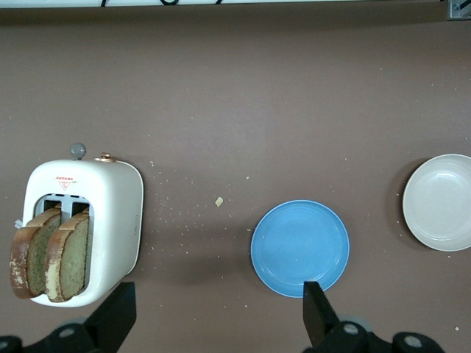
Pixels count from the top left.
Comparing the blue plate near x=299, y=240 and the slice, the object at the smaller distance from the gripper's fingertips is the slice.
To avoid the toaster, the gripper should sidestep right.
The slice is the target; the vertical direction the toaster needs to travel in the image is down.
